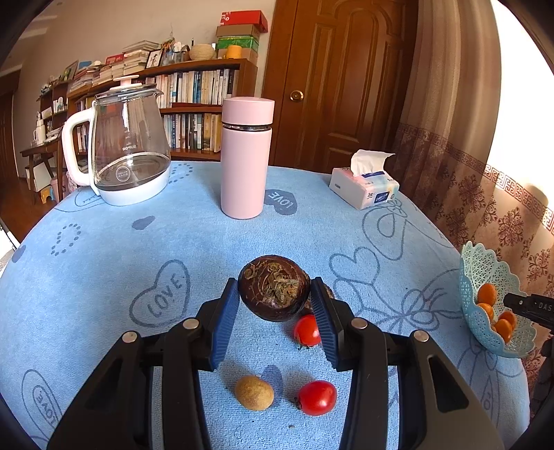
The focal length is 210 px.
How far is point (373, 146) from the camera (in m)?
1.106
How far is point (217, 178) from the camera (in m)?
0.379
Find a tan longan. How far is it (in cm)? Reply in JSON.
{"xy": [255, 392], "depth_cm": 10.6}
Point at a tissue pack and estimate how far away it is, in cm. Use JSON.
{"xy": [364, 185], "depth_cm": 34.5}
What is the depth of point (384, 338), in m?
0.064
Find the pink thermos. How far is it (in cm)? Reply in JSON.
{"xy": [247, 157], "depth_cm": 24.5}
